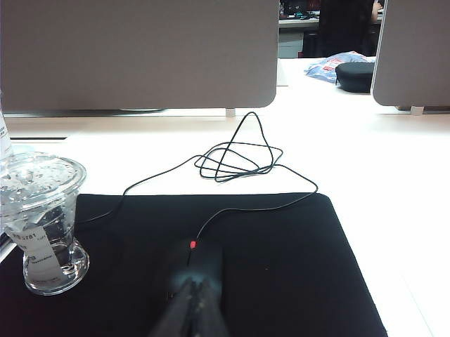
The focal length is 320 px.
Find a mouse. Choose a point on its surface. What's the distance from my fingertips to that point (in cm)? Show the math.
Where the fingertips would meet: pixel (199, 291), depth ≈ 9.6 cm
Mouse: pixel (194, 259), depth ≈ 28.5 cm
Ahead = object depth - fingertip depth = 28.5 - 9.6 = 18.9 cm
Right of the fingertips ≈ -2.2 cm
Down from the fingertips ≈ 4.5 cm
Total distance = √(ahead² + right² + down²) = √(18.9² + (-2.2)² + 4.5²) = 19.6 cm
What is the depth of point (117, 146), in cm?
59.5
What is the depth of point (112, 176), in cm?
49.3
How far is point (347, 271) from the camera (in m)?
0.30
